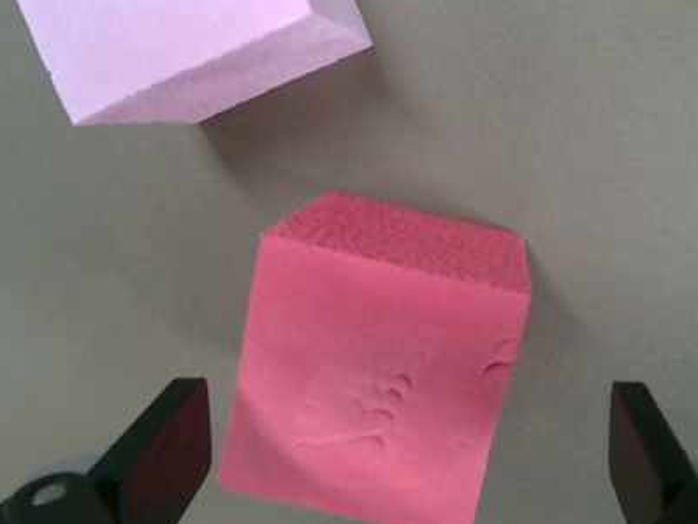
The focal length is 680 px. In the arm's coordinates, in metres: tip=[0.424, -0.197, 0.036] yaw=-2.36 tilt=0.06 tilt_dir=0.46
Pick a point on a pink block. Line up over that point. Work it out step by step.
Pink block: pixel (385, 322)
Spot straight below the gripper: (409, 419)
Error right in the image ≈ -0.003 m
Error up in the image ≈ 0.028 m
Image right, in the arm's axes = (cos(yaw), sin(yaw)) = (cos(-2.36), sin(-2.36)) = (-0.710, -0.704)
Image up, in the arm's axes = (-sin(yaw), cos(yaw)) = (0.704, -0.710)
Move = error right × image right + error up × image up = -0.003 × (-0.710, -0.704) + 0.028 × (0.704, -0.710) = (0.022, -0.018) m
Target = tip + move = (0.424, -0.197) + (0.022, -0.018) = (0.446, -0.215) m
Length of the move = √(0.022² + (-0.018)²) = 0.028 m
Lined up before moving (within 0.02 m)? 0.028 ≥ 0.02, so no
